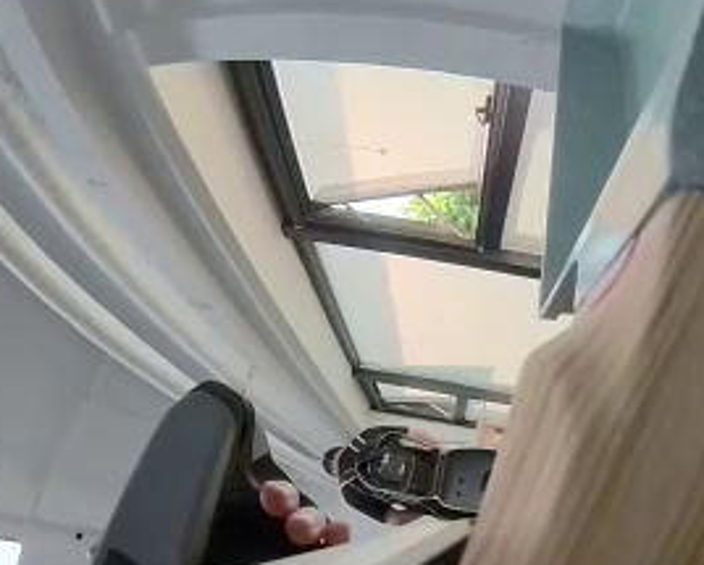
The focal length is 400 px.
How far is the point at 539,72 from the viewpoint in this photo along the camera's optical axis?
723 millimetres

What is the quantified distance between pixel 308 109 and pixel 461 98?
22.37 inches

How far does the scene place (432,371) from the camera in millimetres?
3131

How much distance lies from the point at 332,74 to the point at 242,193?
1.792 ft

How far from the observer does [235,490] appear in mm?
152

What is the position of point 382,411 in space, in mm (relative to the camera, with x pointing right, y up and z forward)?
(278, -1382, 4195)

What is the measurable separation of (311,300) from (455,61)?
5.823 ft

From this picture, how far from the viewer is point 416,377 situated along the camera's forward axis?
325.5cm

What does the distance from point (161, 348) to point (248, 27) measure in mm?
1248

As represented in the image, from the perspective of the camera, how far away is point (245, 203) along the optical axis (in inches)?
63.97

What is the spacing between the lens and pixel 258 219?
1.736 meters

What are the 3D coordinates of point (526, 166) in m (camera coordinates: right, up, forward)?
(0.595, 0.433, 1.305)

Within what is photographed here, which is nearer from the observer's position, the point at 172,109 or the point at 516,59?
the point at 516,59

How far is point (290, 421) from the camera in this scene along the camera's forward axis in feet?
9.388

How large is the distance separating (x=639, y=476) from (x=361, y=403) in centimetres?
397.5

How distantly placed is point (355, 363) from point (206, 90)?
2494 mm

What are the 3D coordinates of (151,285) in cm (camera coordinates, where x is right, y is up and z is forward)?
(-73.8, 0.2, 150.1)

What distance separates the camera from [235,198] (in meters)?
1.559

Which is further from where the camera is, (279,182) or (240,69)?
(279,182)

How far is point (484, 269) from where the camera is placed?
1748 millimetres

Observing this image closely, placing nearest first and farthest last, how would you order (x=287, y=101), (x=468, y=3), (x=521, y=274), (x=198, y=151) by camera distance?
(x=468, y=3)
(x=198, y=151)
(x=287, y=101)
(x=521, y=274)

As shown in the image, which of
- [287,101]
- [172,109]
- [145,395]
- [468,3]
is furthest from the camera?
[145,395]

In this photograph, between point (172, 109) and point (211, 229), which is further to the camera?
point (211, 229)
